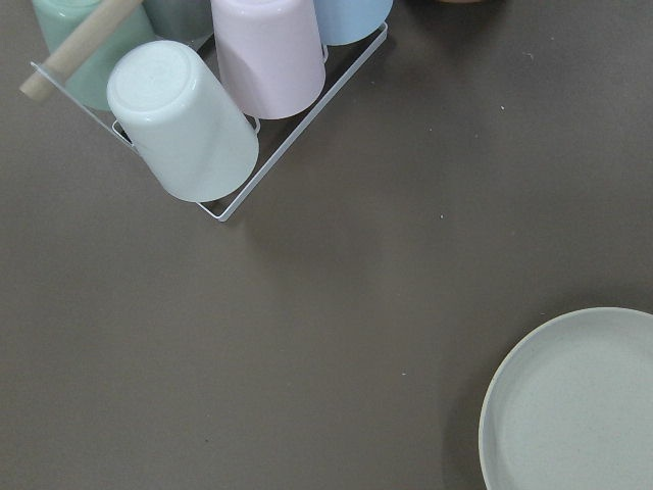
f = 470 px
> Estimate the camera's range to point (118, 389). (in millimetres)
389 mm
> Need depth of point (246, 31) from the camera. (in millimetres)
267 mm
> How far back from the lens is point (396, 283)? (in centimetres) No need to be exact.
39 cm
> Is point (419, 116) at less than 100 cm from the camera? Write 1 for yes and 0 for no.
1
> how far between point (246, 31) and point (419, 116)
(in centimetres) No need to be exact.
19 cm
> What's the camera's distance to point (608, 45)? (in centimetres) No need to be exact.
41 cm
